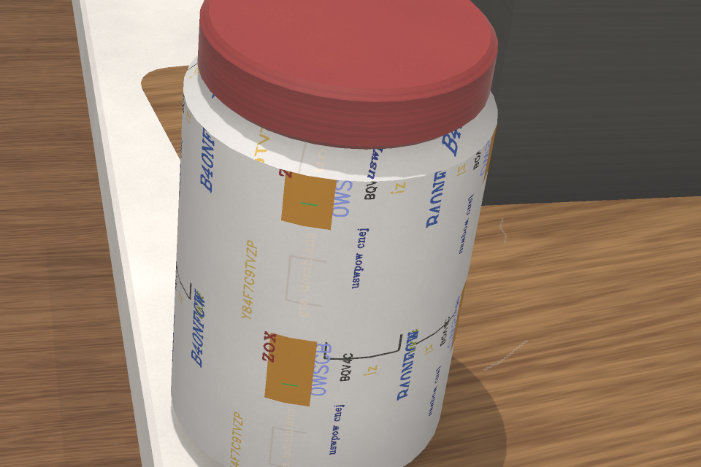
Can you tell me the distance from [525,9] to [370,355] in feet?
0.501

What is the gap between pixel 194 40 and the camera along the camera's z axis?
55.1cm

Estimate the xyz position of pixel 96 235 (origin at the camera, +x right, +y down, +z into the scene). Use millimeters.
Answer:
(-282, 2, 1537)

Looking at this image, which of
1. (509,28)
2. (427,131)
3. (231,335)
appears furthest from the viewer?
(509,28)

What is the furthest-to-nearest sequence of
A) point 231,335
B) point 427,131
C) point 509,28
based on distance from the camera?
point 509,28 > point 231,335 > point 427,131

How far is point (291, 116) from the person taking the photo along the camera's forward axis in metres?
0.294

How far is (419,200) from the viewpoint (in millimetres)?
306

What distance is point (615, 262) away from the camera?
457 millimetres

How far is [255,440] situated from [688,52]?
208mm

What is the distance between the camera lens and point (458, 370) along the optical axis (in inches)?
15.92

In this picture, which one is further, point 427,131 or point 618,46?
point 618,46

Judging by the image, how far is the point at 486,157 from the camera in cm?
32.1

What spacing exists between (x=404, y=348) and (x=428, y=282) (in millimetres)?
19

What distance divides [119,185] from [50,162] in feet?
3.988

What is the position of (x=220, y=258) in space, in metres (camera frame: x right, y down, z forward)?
(-0.030, 0.006, 0.321)

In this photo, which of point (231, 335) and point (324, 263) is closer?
point (324, 263)

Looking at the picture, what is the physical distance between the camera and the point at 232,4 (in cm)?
31.5

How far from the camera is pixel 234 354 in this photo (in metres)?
0.333

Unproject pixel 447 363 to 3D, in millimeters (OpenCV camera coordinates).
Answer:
(25, 33, 357)

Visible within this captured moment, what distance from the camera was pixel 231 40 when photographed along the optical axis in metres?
0.301

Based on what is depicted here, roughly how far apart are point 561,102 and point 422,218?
0.163 m

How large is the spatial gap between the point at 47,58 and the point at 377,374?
1589 millimetres
